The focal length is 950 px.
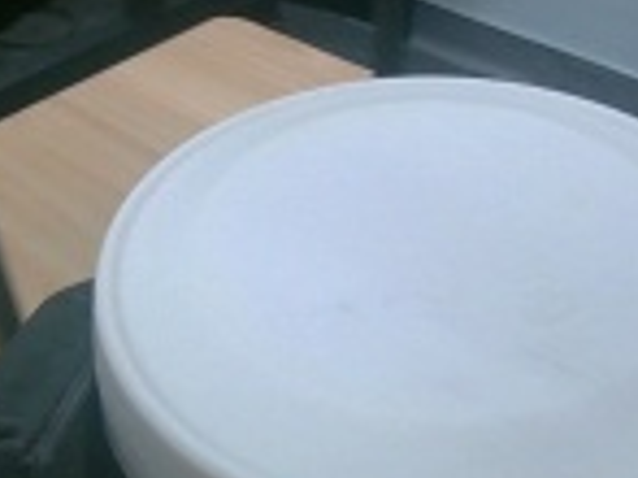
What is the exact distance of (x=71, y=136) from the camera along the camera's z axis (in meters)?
0.52

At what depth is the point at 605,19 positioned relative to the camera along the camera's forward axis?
5.570ft

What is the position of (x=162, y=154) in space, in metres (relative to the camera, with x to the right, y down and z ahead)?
(-0.082, -0.044, 0.501)

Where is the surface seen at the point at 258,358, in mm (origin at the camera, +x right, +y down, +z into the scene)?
(-4, 9, 70)

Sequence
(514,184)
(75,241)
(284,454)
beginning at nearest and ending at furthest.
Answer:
1. (284,454)
2. (514,184)
3. (75,241)

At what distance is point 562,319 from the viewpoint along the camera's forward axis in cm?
7.2

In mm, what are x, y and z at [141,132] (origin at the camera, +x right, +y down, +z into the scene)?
(-96, -57, 519)

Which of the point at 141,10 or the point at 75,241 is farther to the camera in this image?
the point at 75,241

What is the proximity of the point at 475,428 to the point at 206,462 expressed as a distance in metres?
0.02

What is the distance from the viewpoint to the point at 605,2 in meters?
1.68

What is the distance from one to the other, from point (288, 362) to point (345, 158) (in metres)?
0.03

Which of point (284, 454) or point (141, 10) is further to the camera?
point (141, 10)

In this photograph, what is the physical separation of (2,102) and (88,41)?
3.4cm

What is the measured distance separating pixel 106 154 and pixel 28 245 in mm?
82

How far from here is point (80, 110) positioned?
540 millimetres

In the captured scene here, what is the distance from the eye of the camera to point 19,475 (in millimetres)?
70

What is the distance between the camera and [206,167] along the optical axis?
0.09 m

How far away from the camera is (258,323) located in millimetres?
72

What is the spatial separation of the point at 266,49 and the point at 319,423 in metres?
0.55

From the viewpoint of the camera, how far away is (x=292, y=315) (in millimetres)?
73

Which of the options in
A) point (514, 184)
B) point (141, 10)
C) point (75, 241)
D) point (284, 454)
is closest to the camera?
point (284, 454)

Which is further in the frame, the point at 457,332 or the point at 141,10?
the point at 141,10
